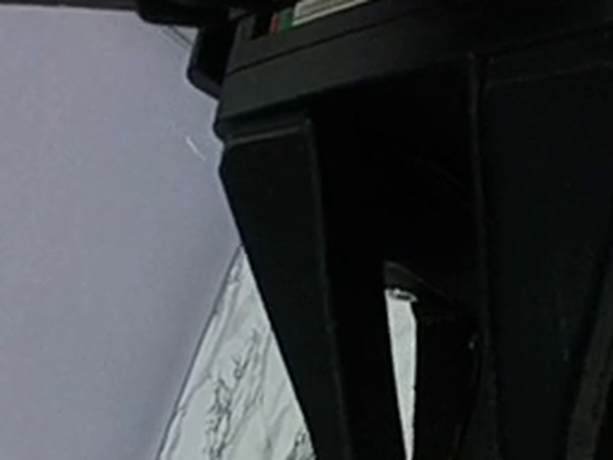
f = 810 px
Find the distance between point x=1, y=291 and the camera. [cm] Depth: 73 centimeters.
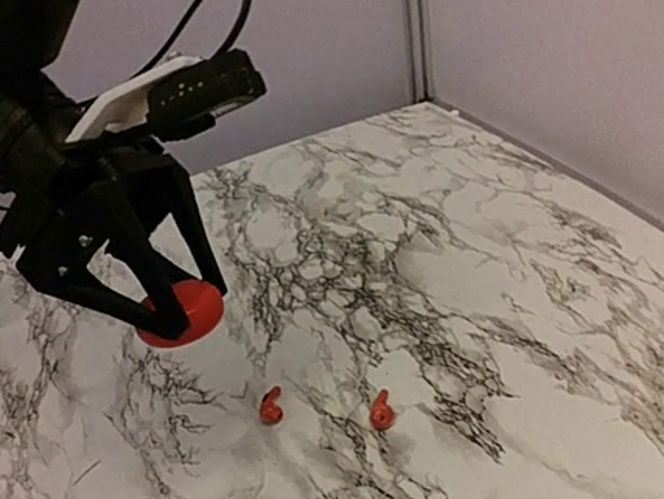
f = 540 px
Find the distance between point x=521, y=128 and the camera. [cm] Depth: 70 centimeters.
